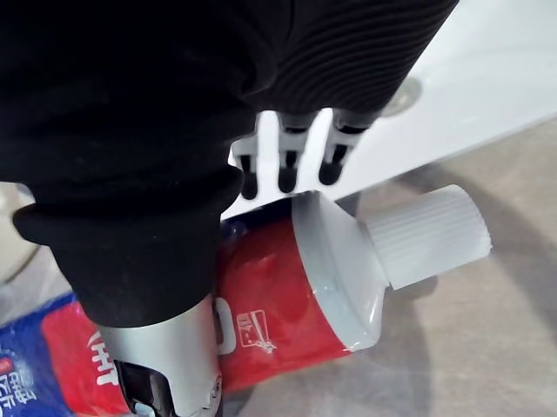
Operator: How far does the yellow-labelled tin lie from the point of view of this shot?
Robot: I don't see the yellow-labelled tin anywhere in the frame.
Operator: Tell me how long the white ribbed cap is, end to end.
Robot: approximately 0.044 m
